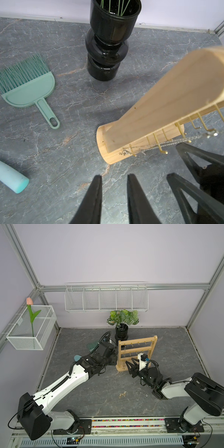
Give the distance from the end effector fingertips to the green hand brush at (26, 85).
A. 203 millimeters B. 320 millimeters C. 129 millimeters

B

